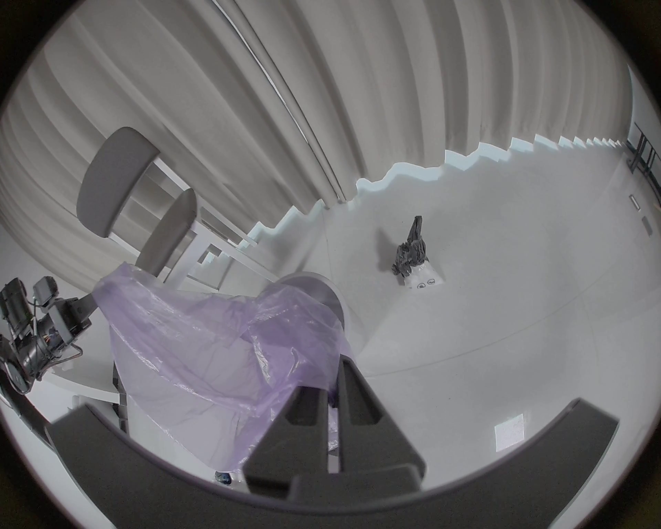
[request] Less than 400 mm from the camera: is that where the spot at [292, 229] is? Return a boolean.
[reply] False
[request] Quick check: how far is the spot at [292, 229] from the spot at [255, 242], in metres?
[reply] Measured point to point, the spot at [292, 229] and the spot at [255, 242] are 0.218 m apart.
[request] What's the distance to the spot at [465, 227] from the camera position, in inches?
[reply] Along the camera's viewing axis, the spot at [465, 227] is 19.8 in out.
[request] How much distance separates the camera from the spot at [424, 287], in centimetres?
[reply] The estimated depth of the spot at [424, 287] from the camera is 48.4 cm.
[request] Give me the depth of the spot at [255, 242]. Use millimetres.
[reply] The spot at [255, 242] is at a depth of 881 mm.
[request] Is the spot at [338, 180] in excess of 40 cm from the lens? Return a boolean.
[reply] True
